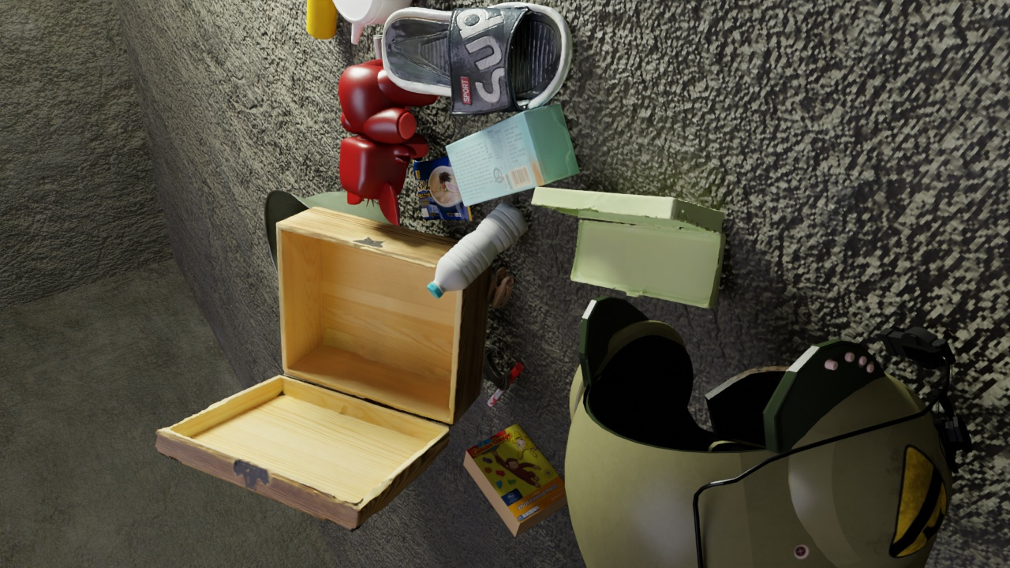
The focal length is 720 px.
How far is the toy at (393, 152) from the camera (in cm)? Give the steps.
Endpoints: (379, 60), (354, 204)
Real size ≈ 18.9 cm
Size in the image = sqrt((379 - 354)^2 + (204 - 60)^2) = 146 px
Distance from the camera = focal length * real size / size in the image = 720 * 18.9 / 146 = 93.2 cm
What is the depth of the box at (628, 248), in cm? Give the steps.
Endpoints: (533, 204), (724, 236)
Real size ≈ 17.6 cm
Size in the image = sqrt((724 - 533)^2 + (236 - 204)^2) = 194 px
Distance from the camera = focal length * real size / size in the image = 720 * 17.6 / 194 = 65.3 cm
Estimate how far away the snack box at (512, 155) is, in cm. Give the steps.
Endpoints: (453, 172), (570, 136)
Real size ≈ 13.3 cm
Size in the image = sqrt((570 - 453)^2 + (172 - 136)^2) = 122 px
Distance from the camera = focal length * real size / size in the image = 720 * 13.3 / 122 = 78.5 cm
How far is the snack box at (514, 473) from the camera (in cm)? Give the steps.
Endpoints: (488, 438), (545, 518)
Real size ≈ 13.6 cm
Size in the image = sqrt((545 - 488)^2 + (518 - 438)^2) = 98 px
Distance from the camera = focal length * real size / size in the image = 720 * 13.6 / 98 = 99.9 cm
